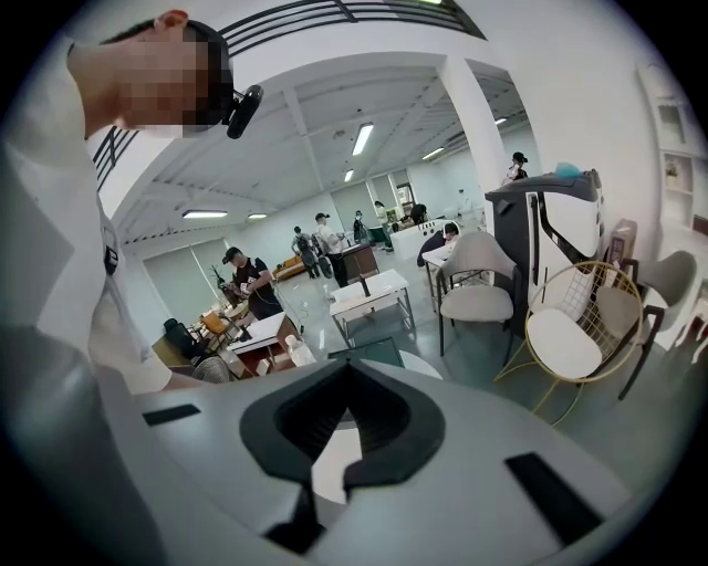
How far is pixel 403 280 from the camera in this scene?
1.450 meters

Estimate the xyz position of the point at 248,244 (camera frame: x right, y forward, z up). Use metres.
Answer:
(-3.466, 5.004, 1.077)

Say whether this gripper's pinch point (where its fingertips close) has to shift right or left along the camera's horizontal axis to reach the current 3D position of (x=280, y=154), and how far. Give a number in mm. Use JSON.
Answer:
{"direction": "left", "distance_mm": 1238}

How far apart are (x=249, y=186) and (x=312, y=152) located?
5.366ft

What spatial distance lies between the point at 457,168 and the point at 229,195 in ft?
21.972

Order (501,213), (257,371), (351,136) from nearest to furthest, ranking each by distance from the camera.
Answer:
(501,213) < (257,371) < (351,136)

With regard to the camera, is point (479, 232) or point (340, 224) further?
point (340, 224)

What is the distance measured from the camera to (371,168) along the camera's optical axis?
15.352 feet

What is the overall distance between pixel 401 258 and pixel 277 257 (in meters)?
3.840

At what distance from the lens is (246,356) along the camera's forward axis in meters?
1.534

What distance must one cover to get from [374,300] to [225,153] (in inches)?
105.77

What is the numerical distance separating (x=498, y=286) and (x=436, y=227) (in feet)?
10.385

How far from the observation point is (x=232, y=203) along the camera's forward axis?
3.369m

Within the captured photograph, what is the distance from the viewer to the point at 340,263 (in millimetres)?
3425

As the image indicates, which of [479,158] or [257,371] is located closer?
[479,158]

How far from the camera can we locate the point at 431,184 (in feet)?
15.426

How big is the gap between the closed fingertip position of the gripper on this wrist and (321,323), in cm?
277.1

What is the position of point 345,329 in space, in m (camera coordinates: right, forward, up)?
(-0.070, 1.688, -0.550)

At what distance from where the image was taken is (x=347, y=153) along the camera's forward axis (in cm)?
346.7

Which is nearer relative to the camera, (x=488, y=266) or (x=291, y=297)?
(x=488, y=266)

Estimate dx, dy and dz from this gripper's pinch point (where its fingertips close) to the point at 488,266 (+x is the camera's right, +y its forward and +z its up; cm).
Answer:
(94.2, 85.7, 12.3)

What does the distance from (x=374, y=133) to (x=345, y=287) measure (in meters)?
3.341

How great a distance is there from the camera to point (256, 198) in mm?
3967

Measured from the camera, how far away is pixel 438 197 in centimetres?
478.6

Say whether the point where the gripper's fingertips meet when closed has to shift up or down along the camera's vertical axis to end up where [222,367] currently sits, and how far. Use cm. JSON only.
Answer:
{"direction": "down", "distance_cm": 54.0}

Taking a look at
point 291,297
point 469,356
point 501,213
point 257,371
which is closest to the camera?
point 501,213

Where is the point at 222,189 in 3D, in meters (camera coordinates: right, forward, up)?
(-2.517, 2.550, 1.706)
